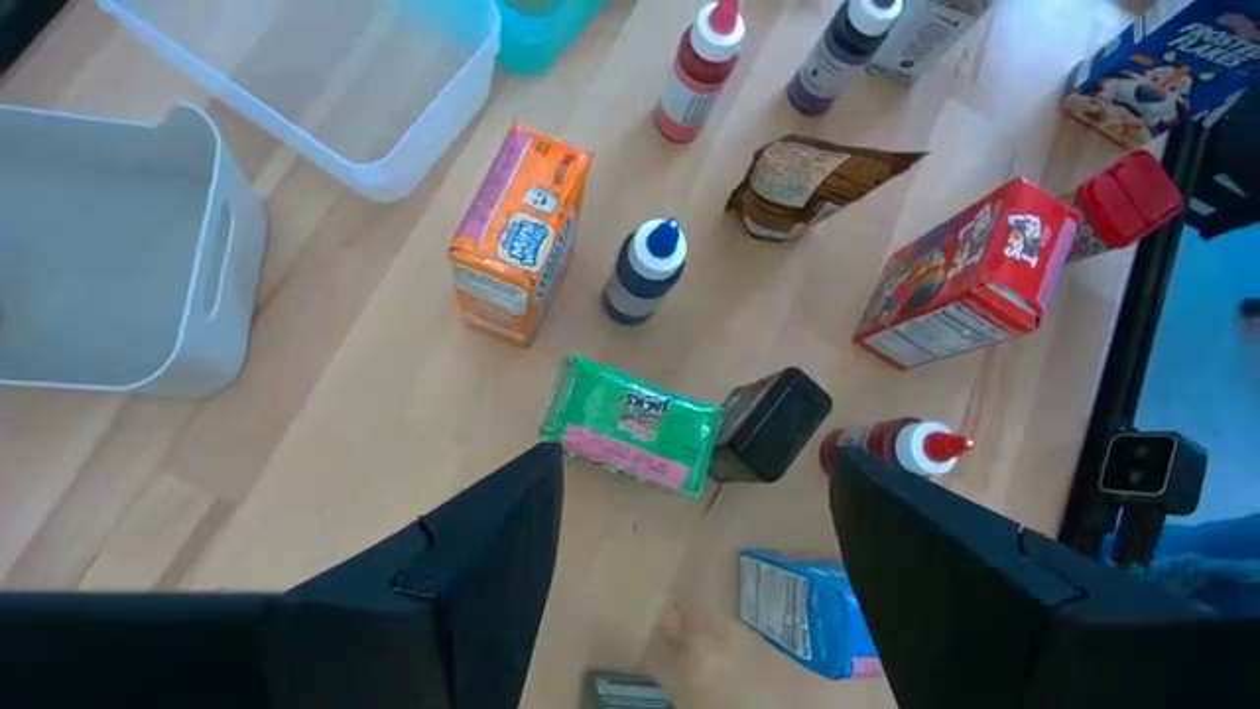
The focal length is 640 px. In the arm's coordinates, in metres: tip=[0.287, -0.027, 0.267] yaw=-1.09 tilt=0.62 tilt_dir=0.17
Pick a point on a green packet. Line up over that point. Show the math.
Green packet: pixel (632, 426)
Going straight down, the gripper lands at: (553, 504)
Error right in the picture ≈ 0.021 m
Error up in the picture ≈ 0.029 m
Picture right, in the arm's axes = (cos(yaw), sin(yaw)) = (cos(-1.09), sin(-1.09)) = (0.462, -0.887)
Picture up, in the arm's axes = (-sin(yaw), cos(yaw)) = (0.887, 0.462)
Move = error right × picture right + error up × picture up = 0.021 × (0.462, -0.887) + 0.029 × (0.887, 0.462) = (0.035, -0.005) m
Goal = tip + move = (0.287, -0.027) + (0.035, -0.005) = (0.322, -0.032) m
Length of the move = √(0.035² + (-0.005)²) = 0.035 m
Lined up already (within 0.02 m)? 0.035 ≥ 0.02, so no
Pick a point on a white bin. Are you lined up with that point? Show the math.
White bin: pixel (132, 229)
Going straight down, the gripper lands at: (553, 504)
Error right in the picture ≈ -0.243 m
Error up in the picture ≈ 0.151 m
Picture right, in the arm's axes = (cos(yaw), sin(yaw)) = (cos(-1.09), sin(-1.09)) = (0.462, -0.887)
Picture up, in the arm's axes = (-sin(yaw), cos(yaw)) = (0.887, 0.462)
Move = error right × picture right + error up × picture up = -0.243 × (0.462, -0.887) + 0.151 × (0.887, 0.462) = (0.022, 0.285) m
Goal = tip + move = (0.287, -0.027) + (0.022, 0.285) = (0.309, 0.258) m
Length of the move = √(0.022² + 0.285²) = 0.286 m
Lined up (within 0.02 m)? 0.286 ≥ 0.02, so no
